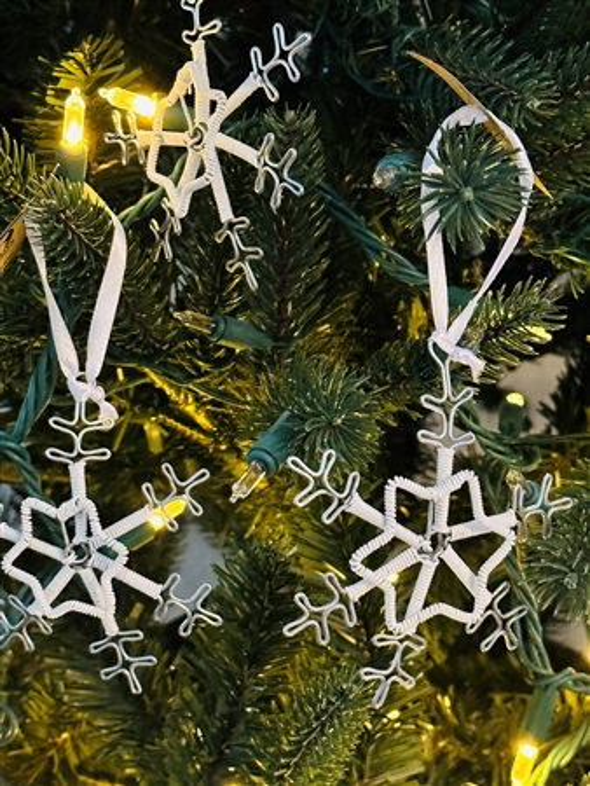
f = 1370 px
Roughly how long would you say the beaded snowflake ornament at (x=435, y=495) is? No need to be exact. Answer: 17 cm
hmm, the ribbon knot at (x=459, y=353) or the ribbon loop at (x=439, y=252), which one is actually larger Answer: The ribbon loop
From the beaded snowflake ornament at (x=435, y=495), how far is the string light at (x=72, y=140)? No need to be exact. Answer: 14 cm
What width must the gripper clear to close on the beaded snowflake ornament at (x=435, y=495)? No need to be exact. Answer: 8 cm
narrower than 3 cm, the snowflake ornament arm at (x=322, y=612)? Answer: Yes
